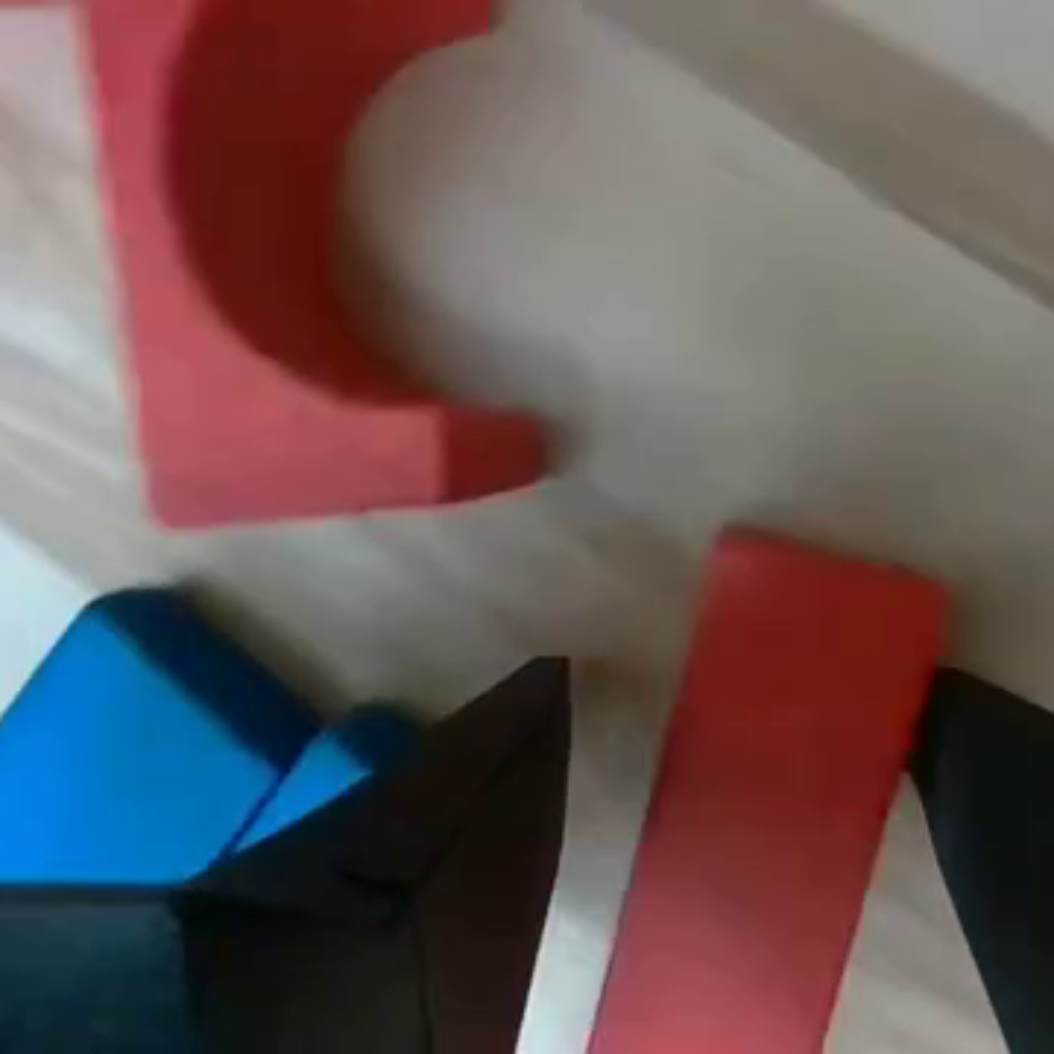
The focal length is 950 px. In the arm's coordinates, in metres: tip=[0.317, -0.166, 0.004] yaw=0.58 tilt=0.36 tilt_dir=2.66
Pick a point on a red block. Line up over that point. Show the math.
Red block: at (818, 642)
Spot straight below the gripper: (749, 701)
Gap right in the picture ≈ 0.008 m
Gap up in the picture ≈ 0.008 m
Picture right, in the arm's axes = (cos(yaw), sin(yaw)) = (cos(0.58), sin(0.58)) = (0.836, 0.548)
Picture up, in the arm's axes = (-sin(yaw), cos(yaw)) = (-0.548, 0.836)
Move = gap right * picture right + gap up * picture up = 0.008 * (0.836, 0.548) + 0.008 * (-0.548, 0.836) = (0.002, 0.011) m
Goal = tip + move = (0.317, -0.166) + (0.002, 0.011) = (0.319, -0.155) m
Length of the move = sqrt(0.002^2 + 0.011^2) = 0.011 m
Lined up before moving (within 0.02 m)? 0.011 < 0.02, so yes
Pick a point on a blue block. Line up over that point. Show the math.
Blue block: at (109, 791)
Spot straight below the gripper: (749, 701)
Gap right in the picture ≈ -0.068 m
Gap up in the picture ≈ -0.009 m
Picture right, in the arm's axes = (cos(yaw), sin(yaw)) = (cos(0.58), sin(0.58)) = (0.836, 0.548)
Picture up, in the arm's axes = (-sin(yaw), cos(yaw)) = (-0.548, 0.836)
Move = gap right * picture right + gap up * picture up = -0.068 * (0.836, 0.548) + (-0.009) * (-0.548, 0.836) = (-0.052, -0.045) m
Goal = tip + move = (0.317, -0.166) + (-0.052, -0.045) = (0.265, -0.211) m
Length of the move = sqrt((-0.052)^2 + (-0.045)^2) = 0.069 m
Lined up before moving (within 0.02 m)? 0.069 >= 0.02, so no
